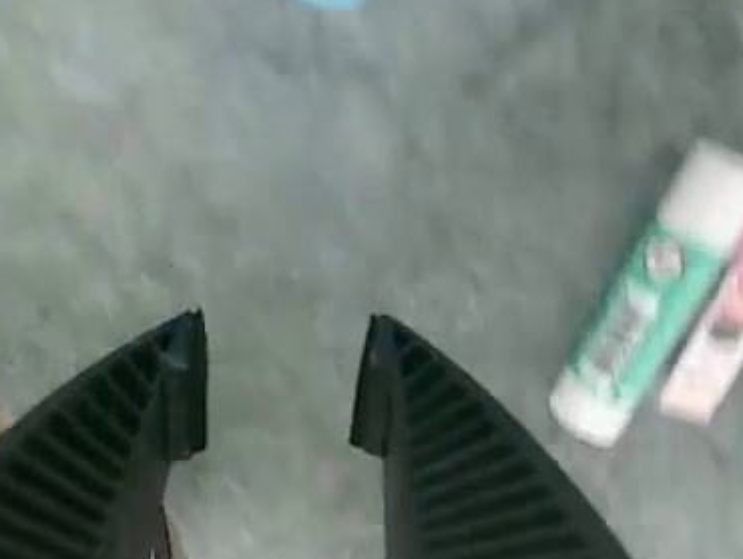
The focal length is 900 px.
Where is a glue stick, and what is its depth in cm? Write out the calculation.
Position in the image: (717, 194)
Opposite edges: (575, 435), (741, 155)
Apparent size = sqrt((741 - 575)**2 + (435 - 155)**2) = 326 px
True size ~ 8.3 cm
Distance = focal length * true size / apparent size = 900 * 8.3 / 326 = 22.9 cm
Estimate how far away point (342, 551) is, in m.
0.269
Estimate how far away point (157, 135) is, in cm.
22.5
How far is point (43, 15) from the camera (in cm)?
21.4
